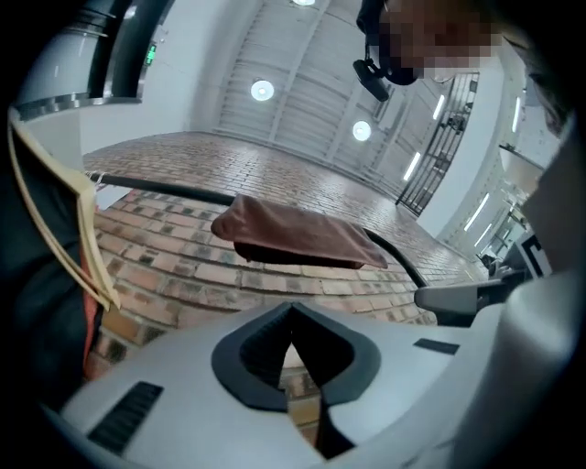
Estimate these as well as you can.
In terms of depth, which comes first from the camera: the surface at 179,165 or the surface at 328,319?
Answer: surface at 328,319
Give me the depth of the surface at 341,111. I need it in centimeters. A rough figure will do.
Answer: 337
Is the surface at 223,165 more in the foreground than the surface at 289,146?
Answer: yep
